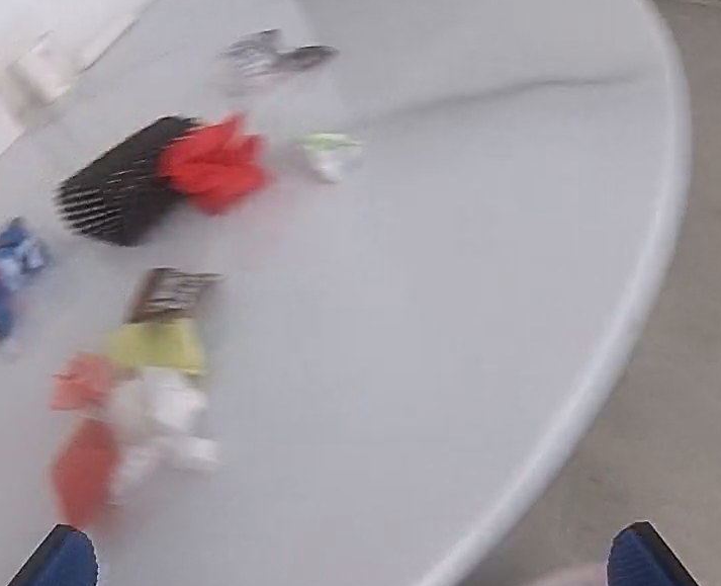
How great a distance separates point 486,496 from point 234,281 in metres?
0.224

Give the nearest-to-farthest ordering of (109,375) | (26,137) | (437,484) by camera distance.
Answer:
(437,484) → (109,375) → (26,137)

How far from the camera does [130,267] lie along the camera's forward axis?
1.524 ft

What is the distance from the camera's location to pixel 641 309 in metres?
0.285

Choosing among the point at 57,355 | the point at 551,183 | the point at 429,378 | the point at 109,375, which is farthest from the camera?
the point at 57,355

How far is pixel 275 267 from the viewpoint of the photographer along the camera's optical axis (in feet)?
1.290

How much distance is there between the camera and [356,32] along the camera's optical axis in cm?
58.8

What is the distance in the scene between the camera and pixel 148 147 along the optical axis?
0.471m

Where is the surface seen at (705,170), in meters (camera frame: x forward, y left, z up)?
(1.272, -0.794, 0.299)

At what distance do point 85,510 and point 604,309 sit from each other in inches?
11.30

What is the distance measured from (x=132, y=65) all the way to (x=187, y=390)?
0.677 metres

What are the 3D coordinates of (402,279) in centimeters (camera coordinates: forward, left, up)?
(34.5, -2.3, 0.7)

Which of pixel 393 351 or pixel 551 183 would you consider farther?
pixel 551 183

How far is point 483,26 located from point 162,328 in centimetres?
36.8

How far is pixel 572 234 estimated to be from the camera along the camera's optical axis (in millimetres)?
321

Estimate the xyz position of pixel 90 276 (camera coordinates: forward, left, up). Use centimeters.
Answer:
(48.4, 22.3, 1.7)

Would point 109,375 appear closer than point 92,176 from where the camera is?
Yes

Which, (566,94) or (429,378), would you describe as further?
(566,94)

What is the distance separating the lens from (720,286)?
3.528 feet

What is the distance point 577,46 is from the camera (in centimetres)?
43.6

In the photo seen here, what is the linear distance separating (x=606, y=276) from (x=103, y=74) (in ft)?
2.748

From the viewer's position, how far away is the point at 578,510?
925 mm

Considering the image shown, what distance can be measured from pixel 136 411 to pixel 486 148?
268 mm
